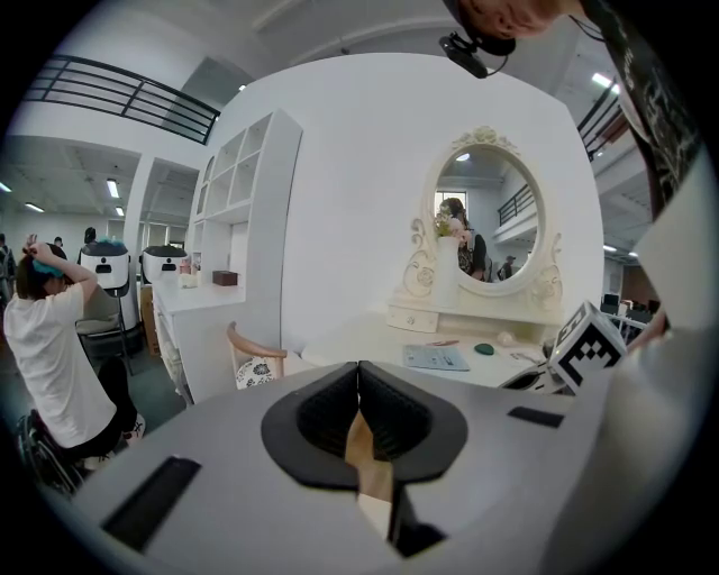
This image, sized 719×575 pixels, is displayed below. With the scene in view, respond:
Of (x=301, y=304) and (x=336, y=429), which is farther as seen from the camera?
(x=301, y=304)

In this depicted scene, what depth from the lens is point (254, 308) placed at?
81.2 centimetres

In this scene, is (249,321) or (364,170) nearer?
(364,170)

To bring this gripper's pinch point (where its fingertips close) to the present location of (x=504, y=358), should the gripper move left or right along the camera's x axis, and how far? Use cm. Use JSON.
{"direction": "right", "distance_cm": 37.1}

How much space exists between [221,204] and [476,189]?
1.507 metres

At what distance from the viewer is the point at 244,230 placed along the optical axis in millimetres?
1114

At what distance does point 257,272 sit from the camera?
80.9 cm

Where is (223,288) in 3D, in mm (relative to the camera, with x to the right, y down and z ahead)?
(-914, 30, 974)

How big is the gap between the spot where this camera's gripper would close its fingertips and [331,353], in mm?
288

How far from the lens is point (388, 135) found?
2.164ft

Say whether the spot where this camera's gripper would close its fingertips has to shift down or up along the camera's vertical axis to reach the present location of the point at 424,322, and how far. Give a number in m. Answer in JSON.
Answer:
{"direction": "down", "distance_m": 0.077}

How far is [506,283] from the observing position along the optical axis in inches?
20.18

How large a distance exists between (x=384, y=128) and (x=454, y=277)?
79.1 cm

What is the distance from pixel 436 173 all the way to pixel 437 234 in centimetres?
27.7

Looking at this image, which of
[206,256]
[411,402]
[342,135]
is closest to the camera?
[411,402]

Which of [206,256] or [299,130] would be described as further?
[206,256]

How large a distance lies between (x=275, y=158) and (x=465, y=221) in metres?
1.008

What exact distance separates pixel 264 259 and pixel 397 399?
3.109ft

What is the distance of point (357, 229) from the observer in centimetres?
75.4

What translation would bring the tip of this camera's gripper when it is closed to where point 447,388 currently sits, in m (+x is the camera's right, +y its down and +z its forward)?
(0.036, -0.002, -0.040)

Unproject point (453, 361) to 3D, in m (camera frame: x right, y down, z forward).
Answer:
(0.219, 0.178, 0.338)

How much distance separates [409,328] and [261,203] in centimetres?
90.3

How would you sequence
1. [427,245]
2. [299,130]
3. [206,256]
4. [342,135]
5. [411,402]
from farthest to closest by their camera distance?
[206,256]
[299,130]
[342,135]
[427,245]
[411,402]

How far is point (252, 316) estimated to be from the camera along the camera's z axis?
2.627 ft

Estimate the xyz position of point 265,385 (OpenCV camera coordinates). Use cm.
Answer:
(-4.8, 5.3, 7.4)

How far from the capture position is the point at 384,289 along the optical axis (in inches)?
28.17

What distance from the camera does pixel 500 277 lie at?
54.1cm
